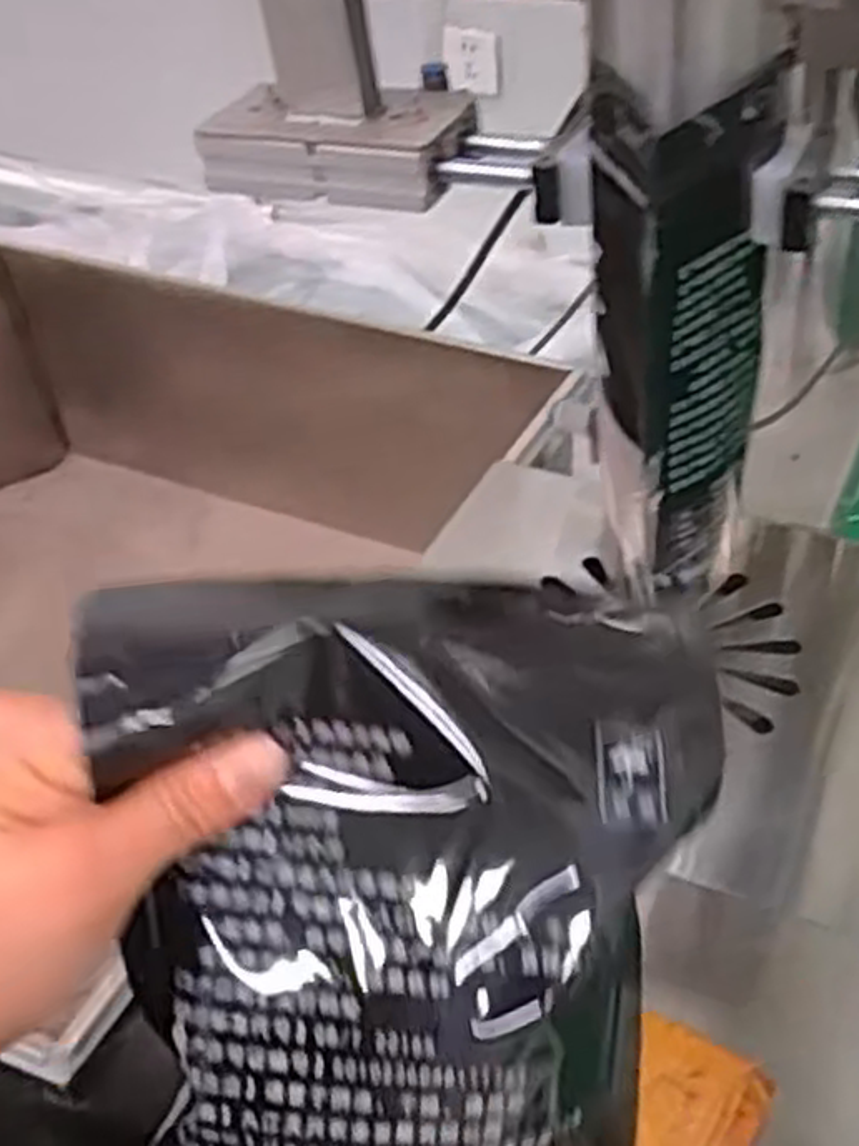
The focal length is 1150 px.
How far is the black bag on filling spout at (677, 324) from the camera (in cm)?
47.3
